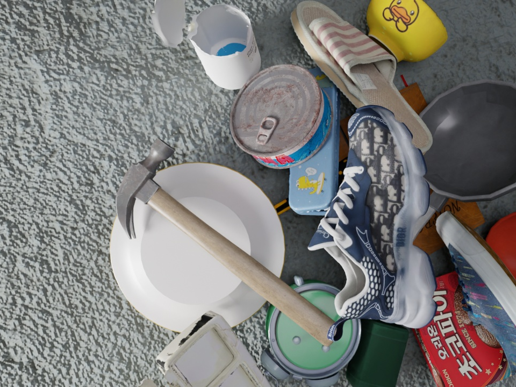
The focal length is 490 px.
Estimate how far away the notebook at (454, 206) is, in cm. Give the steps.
Opposite edges: (348, 116), (430, 254)
Actual size across the view ≈ 23.4 cm
Size in pixels = √((430 - 348)² + (254 - 116)²) = 161 px
Distance = focal length · actual size / size in pixels = 490 · 23.4 / 161 = 71.2 cm
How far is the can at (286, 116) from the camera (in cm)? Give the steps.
Opposite edges: (280, 64), (280, 168)
Actual size across the view ≈ 13.5 cm
Size in pixels = 168 - 64 = 104 px
Distance = focal length · actual size / size in pixels = 490 · 13.5 / 104 = 63.6 cm
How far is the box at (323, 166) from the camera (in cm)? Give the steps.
Opposite edges: (318, 67), (311, 215)
Actual size across the view ≈ 19.5 cm
Size in pixels = √((318 - 311)² + (215 - 67)²) = 148 px
Distance = focal length · actual size / size in pixels = 490 · 19.5 / 148 = 64.6 cm
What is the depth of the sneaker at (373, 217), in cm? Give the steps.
Opposite edges: (367, 105), (382, 321)
Actual size across the view ≈ 25.2 cm
Size in pixels = √((382 - 367)² + (321 - 105)²) = 217 px
Distance = focal length · actual size / size in pixels = 490 · 25.2 / 217 = 56.9 cm
